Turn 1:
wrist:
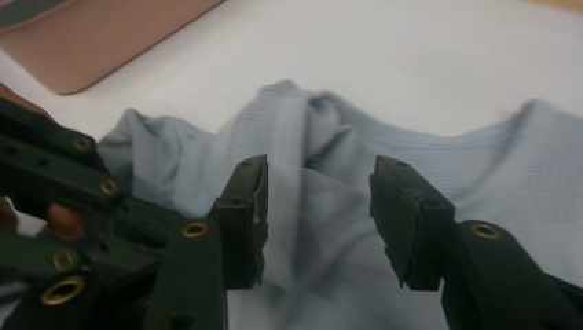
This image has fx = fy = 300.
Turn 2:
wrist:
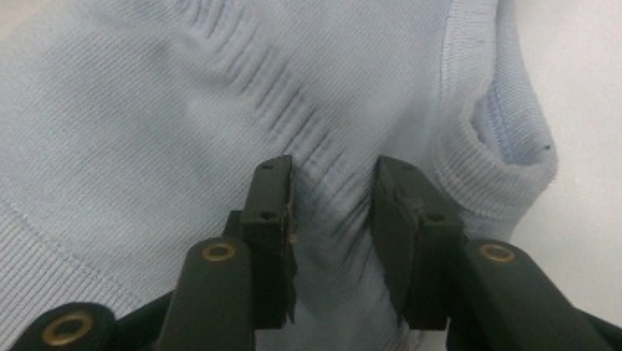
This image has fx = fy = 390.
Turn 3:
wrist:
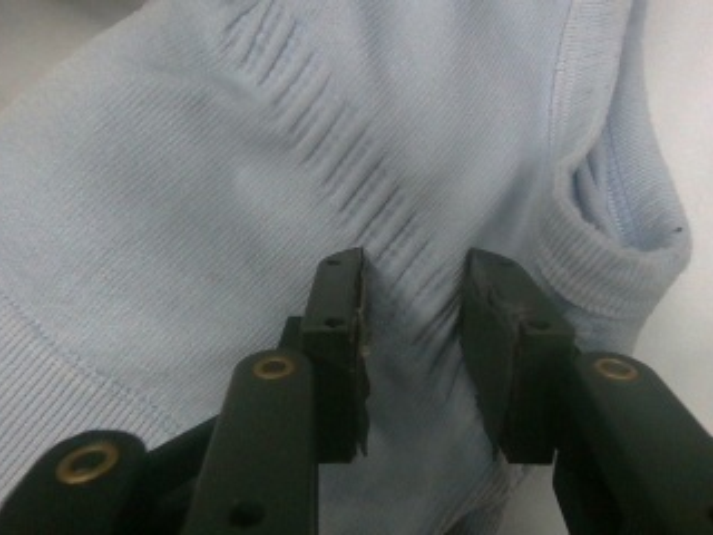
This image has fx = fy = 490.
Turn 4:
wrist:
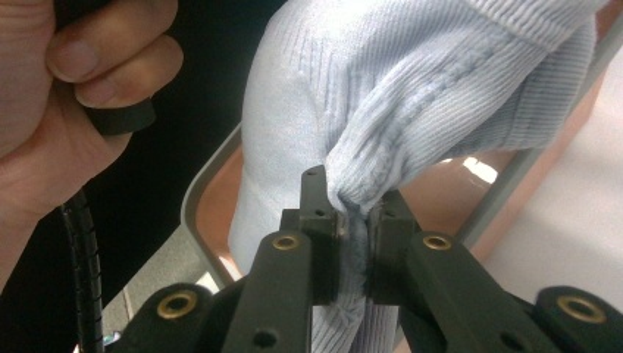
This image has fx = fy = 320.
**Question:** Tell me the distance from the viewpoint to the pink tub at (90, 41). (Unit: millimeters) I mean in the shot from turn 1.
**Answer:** About 266 millimeters.

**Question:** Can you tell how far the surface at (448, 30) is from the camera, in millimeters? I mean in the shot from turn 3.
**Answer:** Maybe 138 millimeters.

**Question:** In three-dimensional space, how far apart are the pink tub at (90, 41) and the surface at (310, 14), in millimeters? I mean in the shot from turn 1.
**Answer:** ~214 millimeters

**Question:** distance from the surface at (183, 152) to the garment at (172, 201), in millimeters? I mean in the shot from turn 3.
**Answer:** Estimated: 13 millimeters.

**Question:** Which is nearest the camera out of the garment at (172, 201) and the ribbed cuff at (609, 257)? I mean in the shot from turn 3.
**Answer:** That would be the ribbed cuff.

